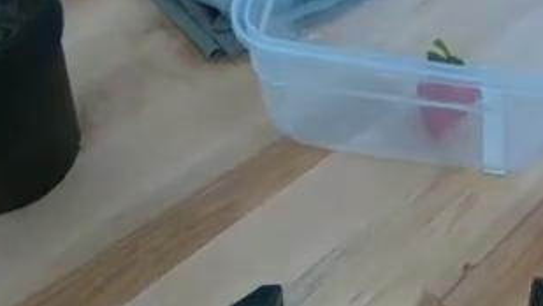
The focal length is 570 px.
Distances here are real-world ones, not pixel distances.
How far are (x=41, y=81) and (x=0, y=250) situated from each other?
8.8 centimetres

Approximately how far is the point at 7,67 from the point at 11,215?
0.094 m

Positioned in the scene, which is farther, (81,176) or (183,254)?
(81,176)

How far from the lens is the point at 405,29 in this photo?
37.3 centimetres

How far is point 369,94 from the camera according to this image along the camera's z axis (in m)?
0.257

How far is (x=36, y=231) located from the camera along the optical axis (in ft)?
0.967

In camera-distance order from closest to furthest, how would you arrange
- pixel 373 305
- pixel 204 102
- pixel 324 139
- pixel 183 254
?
pixel 373 305 → pixel 183 254 → pixel 324 139 → pixel 204 102

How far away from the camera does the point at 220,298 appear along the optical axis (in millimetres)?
267

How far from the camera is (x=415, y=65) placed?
235 millimetres

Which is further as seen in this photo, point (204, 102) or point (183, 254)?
point (204, 102)

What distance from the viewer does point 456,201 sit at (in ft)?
0.958

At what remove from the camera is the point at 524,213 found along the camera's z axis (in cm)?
28.5

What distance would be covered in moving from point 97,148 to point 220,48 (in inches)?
3.70

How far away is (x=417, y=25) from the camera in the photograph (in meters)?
0.375

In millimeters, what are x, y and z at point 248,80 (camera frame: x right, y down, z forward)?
(-12, -43, 352)

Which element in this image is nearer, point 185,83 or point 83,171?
point 83,171

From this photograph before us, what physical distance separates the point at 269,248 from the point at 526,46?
0.220 metres

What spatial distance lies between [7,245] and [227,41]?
0.164m

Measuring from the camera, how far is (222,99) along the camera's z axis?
13.51 inches

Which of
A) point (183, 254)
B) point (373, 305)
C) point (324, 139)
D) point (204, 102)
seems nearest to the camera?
point (373, 305)

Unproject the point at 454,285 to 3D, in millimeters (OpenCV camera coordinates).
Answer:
(89, 64, 263)

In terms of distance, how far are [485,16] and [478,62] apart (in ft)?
0.149

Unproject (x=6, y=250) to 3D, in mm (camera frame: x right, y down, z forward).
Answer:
(-126, 48, 289)
